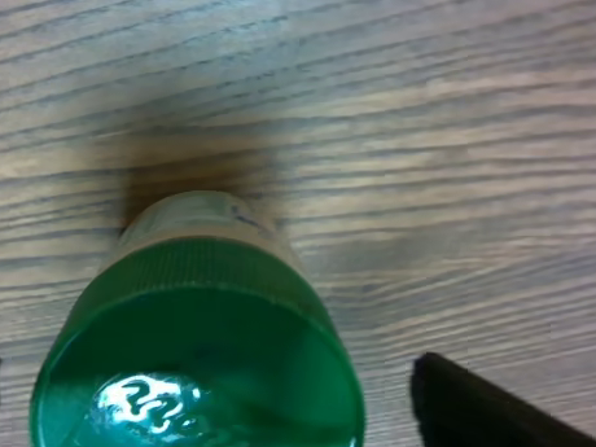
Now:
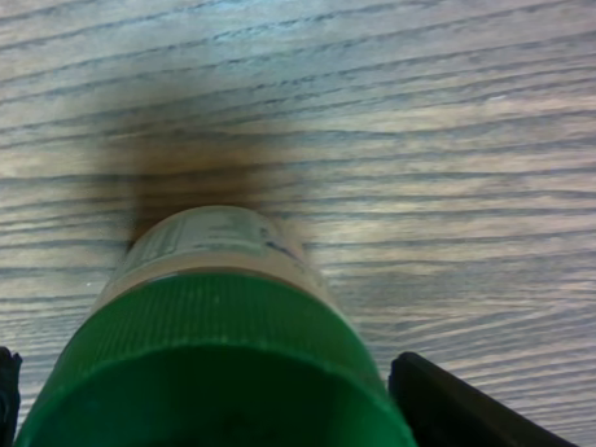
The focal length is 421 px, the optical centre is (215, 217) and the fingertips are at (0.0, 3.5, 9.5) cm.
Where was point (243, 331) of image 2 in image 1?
[208, 277]
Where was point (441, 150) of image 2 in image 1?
[390, 130]
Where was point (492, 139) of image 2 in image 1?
[435, 117]
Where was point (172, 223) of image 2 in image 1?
[157, 207]
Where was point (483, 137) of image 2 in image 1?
[427, 116]
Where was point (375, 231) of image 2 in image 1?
[338, 204]
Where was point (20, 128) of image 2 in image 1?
[17, 133]
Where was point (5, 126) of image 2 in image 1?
[4, 132]
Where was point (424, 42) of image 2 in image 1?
[368, 35]
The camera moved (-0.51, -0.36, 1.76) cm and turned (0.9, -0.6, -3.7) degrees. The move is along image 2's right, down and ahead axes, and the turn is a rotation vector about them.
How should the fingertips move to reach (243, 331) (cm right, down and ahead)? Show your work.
Match in image 1: (208, 277)
Lens distortion: small
With the camera's turn undone = (208, 277) rotated by (-0.9, 0.6, 3.7) degrees = (208, 283)
Disparity in y = 283 - 331 = -48 px
Pixels from centre = 283 - 217 = 66 px
Depth = (focal length × move down - pixels from centre × move ahead) / disparity = (421 × (-0.36) - 66 × 1.76) / (-48) = (-151.56 - 116.16) / (-48) = -267.72 / (-48) = 5.6 cm
Right of the camera = (x - centre x) × depth / focal length = (243 - 215) × 5.6 / 421 = 0.4 cm
Down from the camera = (y - centre y) × depth / focal length = (331 - 217) × 5.6 / 421 = 1.5 cm
From the fingertips = (right, down, depth) - fingertips = (0.4, 1.5, 5.6) - (0.0, 3.5, 9.5) = (0.4, -2.0, -3.9) cm
Between the fingers? no
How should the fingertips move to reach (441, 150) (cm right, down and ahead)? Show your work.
Match in image 1: (390, 130)
Lens distortion: small
With the camera's turn undone = (390, 130) rotated by (-0.9, 0.6, 3.7) degrees = (400, 148)
Disparity in x = 400 - 441 = -41 px
Pixels from centre = 400 - 215 = 185 px
Depth = (focal length × move right - pixels from centre × move ahead) / disparity = (421 × (-0.51) - 185 × 1.76) / (-41) = (-214.71 - 325.6) / (-41) = -540.31 / (-41) = 13.2 cm
Right of the camera = (x - centre x) × depth / focal length = (441 - 215) × 13.2 / 421 = 7.1 cm
Down from the camera = (y - centre y) × depth / focal length = (150 - 217) × 13.2 / 421 = -2.1 cm
From the fingertips = (right, down, depth) - fingertips = (7.1, -2.1, 13.2) - (0.0, 3.5, 9.5) = (7.1, -5.6, 3.7) cm
Between the fingers? no
